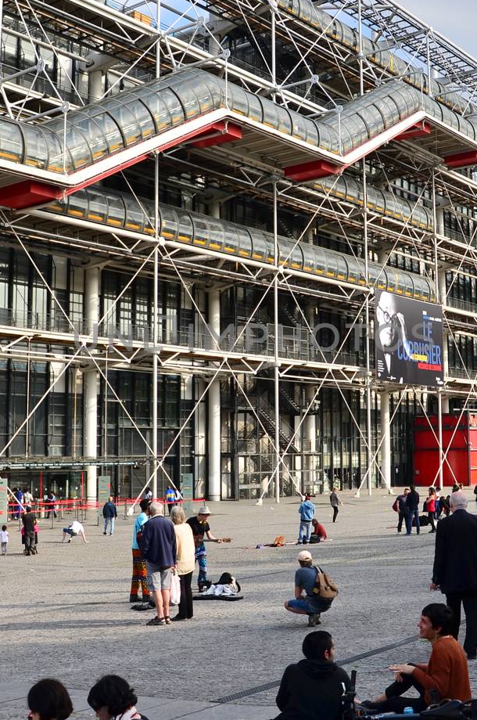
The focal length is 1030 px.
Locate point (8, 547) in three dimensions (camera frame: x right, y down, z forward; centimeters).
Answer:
(-539, 438, 2428)

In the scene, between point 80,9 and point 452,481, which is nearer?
point 80,9

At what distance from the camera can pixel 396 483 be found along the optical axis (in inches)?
2044

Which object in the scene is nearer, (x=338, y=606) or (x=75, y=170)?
(x=338, y=606)

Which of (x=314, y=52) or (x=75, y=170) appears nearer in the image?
(x=75, y=170)

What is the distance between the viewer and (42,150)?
2735cm

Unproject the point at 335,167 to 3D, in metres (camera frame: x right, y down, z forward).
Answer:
(3.74, -7.47, 39.62)

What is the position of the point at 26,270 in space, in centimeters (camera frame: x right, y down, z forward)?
(-707, -300, 3443)

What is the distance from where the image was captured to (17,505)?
31349mm

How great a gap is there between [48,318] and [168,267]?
5645 mm

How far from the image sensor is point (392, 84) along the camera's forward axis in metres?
44.2

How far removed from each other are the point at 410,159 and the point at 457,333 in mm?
10610

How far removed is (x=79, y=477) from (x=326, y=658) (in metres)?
29.7

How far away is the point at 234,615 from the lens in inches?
497

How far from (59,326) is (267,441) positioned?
12.0 metres

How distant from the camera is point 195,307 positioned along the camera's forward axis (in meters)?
37.5

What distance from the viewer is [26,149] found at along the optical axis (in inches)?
1061

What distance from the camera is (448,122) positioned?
46.9 m

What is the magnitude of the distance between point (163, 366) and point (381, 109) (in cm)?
1421

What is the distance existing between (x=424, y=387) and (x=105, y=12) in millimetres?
22679

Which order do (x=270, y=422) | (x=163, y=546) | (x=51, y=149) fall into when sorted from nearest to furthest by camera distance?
(x=163, y=546) → (x=51, y=149) → (x=270, y=422)

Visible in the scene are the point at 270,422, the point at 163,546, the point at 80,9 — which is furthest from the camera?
the point at 270,422

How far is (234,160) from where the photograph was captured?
124 ft
